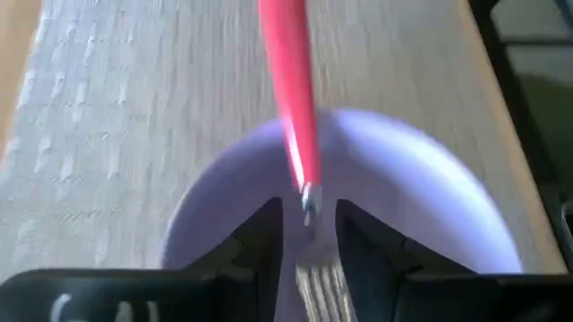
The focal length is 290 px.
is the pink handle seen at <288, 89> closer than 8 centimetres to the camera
No
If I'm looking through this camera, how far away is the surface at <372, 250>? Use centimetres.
7.2
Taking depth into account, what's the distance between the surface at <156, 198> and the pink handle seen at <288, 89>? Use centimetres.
12.3
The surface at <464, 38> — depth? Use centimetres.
26.2
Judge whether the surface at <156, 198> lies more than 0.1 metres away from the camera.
Yes
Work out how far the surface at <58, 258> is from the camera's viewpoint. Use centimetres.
17.1
